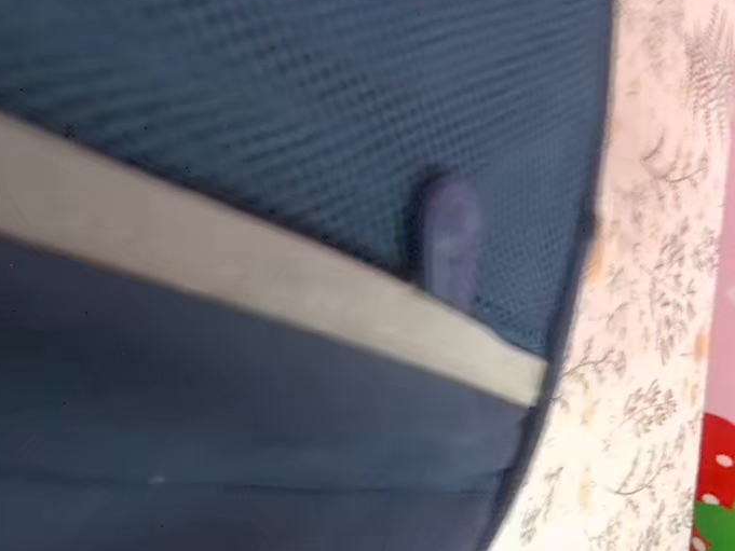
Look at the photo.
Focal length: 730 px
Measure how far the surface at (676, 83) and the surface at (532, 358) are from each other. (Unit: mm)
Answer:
Approximately 413 millimeters
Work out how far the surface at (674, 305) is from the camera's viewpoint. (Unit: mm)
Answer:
Approximately 503 millimeters
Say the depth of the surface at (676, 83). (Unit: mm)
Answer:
Approximately 483 millimeters
